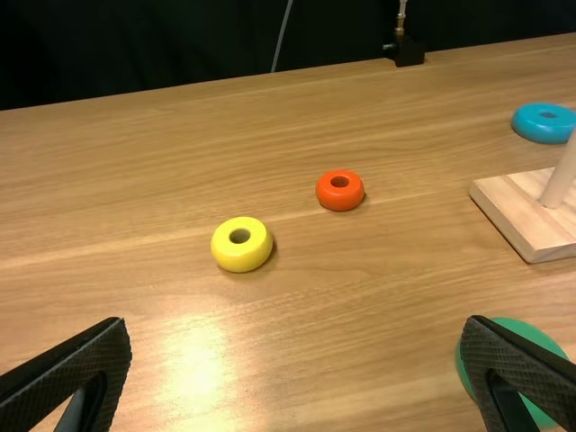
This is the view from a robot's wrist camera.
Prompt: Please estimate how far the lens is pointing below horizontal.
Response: about 42 degrees

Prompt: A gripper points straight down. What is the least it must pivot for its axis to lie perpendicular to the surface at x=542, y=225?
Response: about 4 degrees

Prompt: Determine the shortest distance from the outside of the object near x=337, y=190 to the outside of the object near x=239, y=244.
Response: about 5.9 cm

